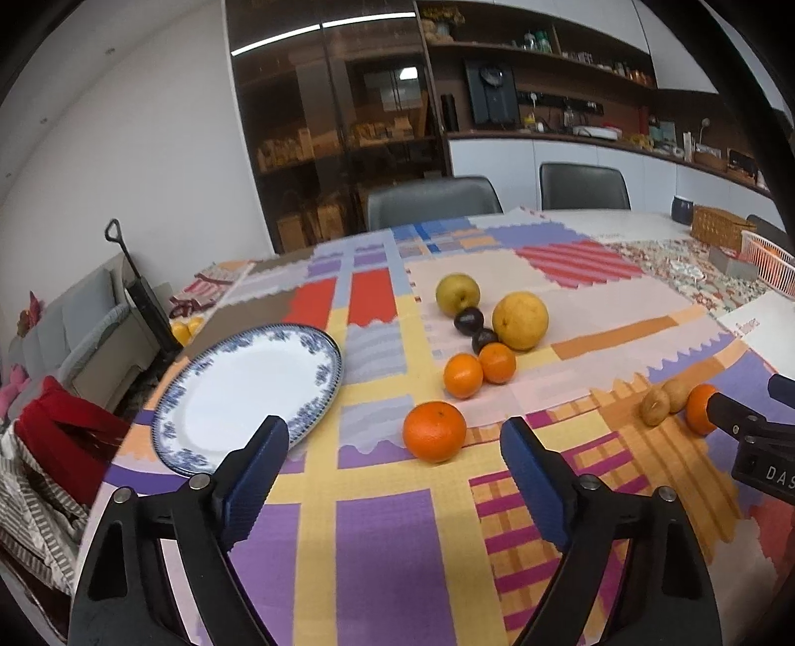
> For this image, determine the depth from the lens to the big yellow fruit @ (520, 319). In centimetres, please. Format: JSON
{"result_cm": 23.7}
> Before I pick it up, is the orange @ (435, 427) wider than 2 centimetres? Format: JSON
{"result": true}
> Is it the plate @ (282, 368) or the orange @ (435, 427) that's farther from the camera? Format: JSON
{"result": "plate"}
